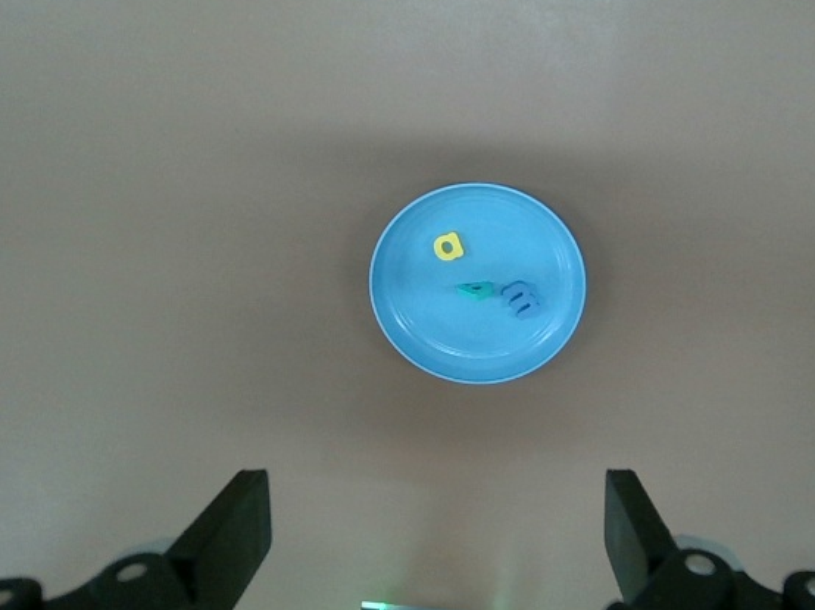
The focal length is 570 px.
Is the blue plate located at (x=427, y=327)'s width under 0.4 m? yes
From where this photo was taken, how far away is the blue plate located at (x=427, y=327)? around 55.3 cm
